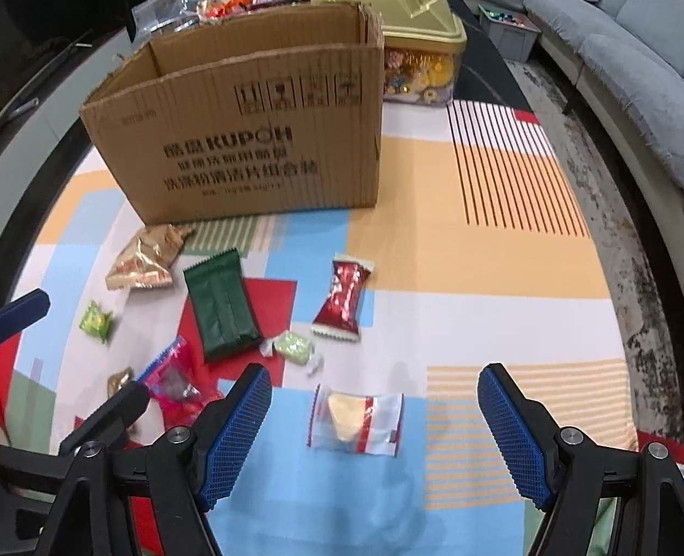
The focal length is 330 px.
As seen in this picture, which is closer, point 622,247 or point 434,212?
point 434,212

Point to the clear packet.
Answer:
(357, 420)

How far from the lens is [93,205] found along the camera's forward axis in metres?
0.340

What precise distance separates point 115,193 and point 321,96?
0.313m

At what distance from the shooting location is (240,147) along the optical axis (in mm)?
225

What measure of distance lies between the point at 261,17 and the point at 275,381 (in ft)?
1.065

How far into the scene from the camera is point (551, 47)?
99.4cm

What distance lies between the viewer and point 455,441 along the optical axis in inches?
7.79

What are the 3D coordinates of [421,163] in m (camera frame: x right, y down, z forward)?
(0.081, -0.119, 0.325)

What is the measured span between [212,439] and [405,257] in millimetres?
220

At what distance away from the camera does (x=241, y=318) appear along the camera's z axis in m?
0.243

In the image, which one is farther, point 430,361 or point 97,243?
point 97,243

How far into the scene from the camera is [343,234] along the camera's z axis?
0.938ft

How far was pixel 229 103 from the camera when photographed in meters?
0.191

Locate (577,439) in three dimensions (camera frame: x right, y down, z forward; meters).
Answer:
(0.060, 0.043, 0.064)

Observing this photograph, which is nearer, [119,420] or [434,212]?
[119,420]

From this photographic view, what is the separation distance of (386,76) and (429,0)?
0.114m

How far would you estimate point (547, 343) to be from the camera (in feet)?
0.738
